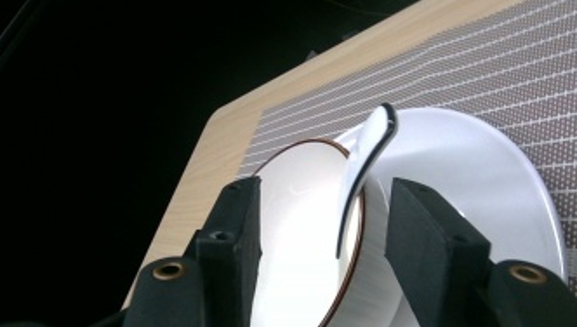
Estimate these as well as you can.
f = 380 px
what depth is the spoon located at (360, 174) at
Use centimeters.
13.7
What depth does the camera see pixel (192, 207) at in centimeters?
47.5
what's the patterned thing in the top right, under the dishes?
it looks like a woven placemat with light stripes.
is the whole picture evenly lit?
no, the left side is almost completely black while the table area is well lit.
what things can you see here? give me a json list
["white bowl with a brown rim", "white spoon with a dark edge", "white plate", "woven placemat", "wooden table", "black gripper fingers"]
